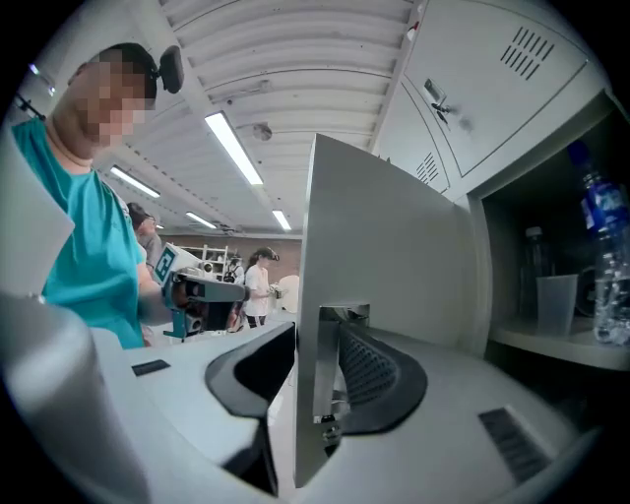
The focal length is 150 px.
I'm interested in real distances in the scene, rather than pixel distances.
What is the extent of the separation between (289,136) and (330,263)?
83.68 inches

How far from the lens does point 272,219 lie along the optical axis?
14.108 feet

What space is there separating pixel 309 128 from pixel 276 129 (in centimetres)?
41.0

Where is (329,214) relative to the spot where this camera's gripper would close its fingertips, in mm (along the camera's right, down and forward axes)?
(17, -81, 5)

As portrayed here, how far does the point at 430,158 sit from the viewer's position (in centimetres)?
24.2

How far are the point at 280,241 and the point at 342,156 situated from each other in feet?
16.81

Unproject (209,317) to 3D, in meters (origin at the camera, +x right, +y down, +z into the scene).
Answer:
(-0.188, 0.117, 0.215)

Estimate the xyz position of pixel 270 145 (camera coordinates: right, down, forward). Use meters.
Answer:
(-0.632, -1.449, 1.739)

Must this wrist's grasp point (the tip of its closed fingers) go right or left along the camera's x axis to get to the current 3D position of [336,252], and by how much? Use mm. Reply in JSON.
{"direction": "right", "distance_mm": 22}

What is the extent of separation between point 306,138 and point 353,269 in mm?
2114

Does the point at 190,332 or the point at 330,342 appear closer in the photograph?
the point at 330,342

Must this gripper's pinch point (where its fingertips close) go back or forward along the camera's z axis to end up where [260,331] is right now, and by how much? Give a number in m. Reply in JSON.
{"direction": "back", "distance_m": 0.023}

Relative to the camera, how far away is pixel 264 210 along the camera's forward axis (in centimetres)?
377.3

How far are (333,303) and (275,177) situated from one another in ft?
9.32

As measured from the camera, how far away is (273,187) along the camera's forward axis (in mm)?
2788

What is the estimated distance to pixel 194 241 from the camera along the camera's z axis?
4752mm

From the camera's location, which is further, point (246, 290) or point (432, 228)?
point (246, 290)

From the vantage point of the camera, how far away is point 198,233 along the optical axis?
15.577ft

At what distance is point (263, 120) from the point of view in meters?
1.34

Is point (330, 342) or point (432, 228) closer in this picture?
point (330, 342)

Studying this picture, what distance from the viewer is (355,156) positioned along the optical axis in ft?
0.40

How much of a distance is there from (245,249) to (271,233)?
3.525 ft

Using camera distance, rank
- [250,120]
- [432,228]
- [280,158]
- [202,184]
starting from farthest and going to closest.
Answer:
[202,184], [280,158], [250,120], [432,228]

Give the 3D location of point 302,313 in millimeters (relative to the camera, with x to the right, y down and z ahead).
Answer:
(-10, 44, 100)

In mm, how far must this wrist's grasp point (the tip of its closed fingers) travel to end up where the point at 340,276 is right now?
42

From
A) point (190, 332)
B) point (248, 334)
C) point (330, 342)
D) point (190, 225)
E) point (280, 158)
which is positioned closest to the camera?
point (248, 334)

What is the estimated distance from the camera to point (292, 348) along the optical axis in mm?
98
